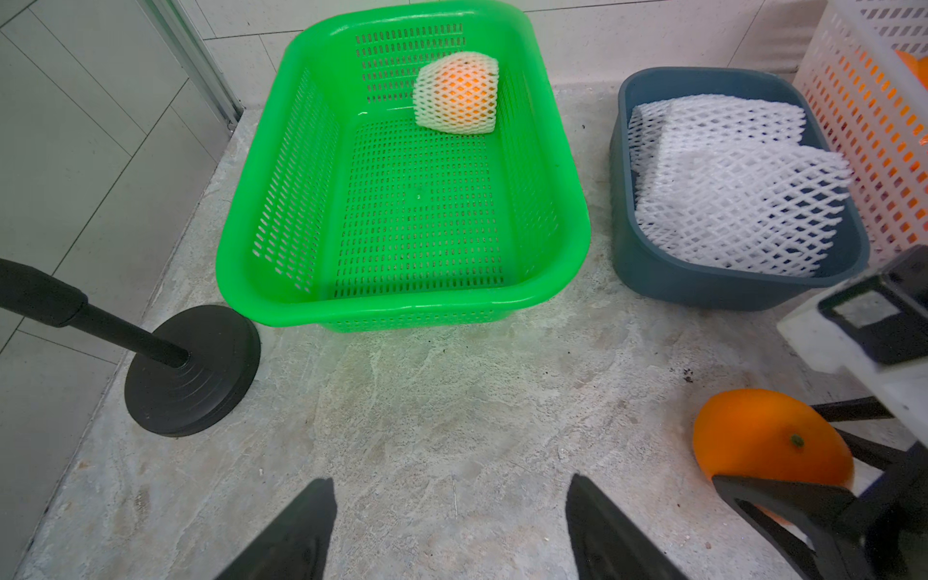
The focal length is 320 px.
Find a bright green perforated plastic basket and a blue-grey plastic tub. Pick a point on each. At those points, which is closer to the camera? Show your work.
Bright green perforated plastic basket: at (401, 305), depth: about 20.1 cm
Blue-grey plastic tub: at (702, 297), depth: about 26.7 cm
Compare the depths: 20.1 < 26.7
Closer to the camera: bright green perforated plastic basket
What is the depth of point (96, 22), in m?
0.34
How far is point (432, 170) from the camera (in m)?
0.38
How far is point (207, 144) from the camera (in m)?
0.47
